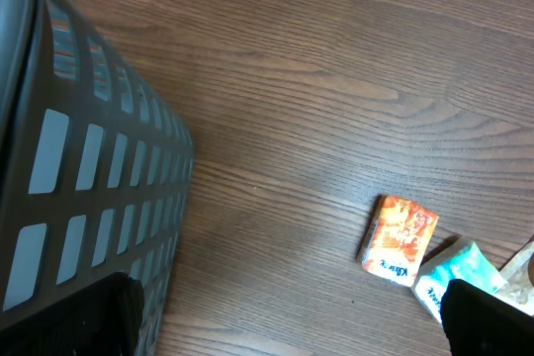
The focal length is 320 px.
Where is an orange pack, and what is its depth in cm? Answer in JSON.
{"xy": [402, 222], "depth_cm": 30.6}
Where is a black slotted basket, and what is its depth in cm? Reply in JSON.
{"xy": [80, 193], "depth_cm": 12.2}
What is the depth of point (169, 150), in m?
0.24
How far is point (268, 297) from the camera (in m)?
0.34
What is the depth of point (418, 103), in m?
0.33
